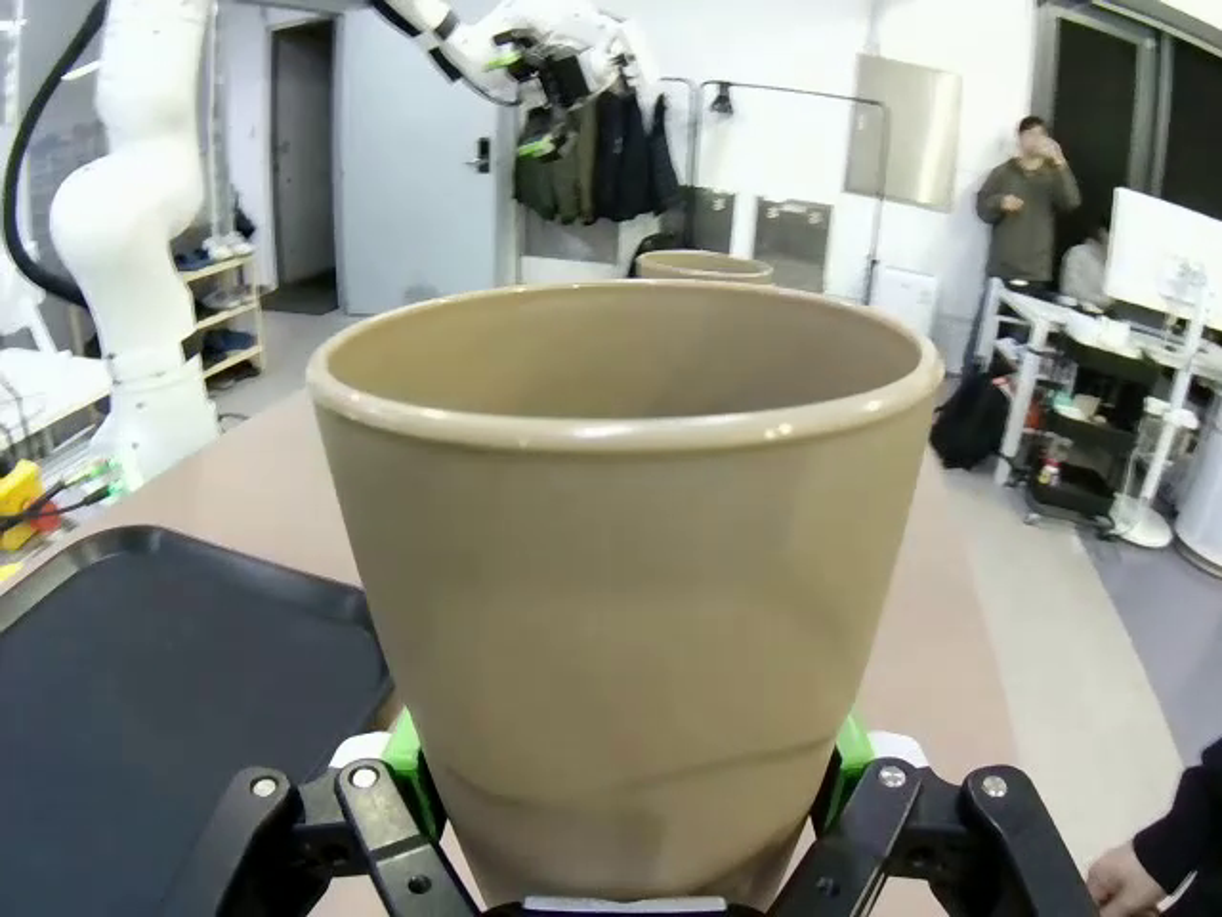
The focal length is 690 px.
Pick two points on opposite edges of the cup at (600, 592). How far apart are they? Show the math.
Actual size ≈ 6.1 cm
Edge pixels: (367, 591), (885, 595)
Size in pixels = √((885 - 367)² + (595 - 591)²) = 518 px
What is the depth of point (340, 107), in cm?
361.2
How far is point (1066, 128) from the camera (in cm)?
288.8
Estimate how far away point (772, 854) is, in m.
0.096
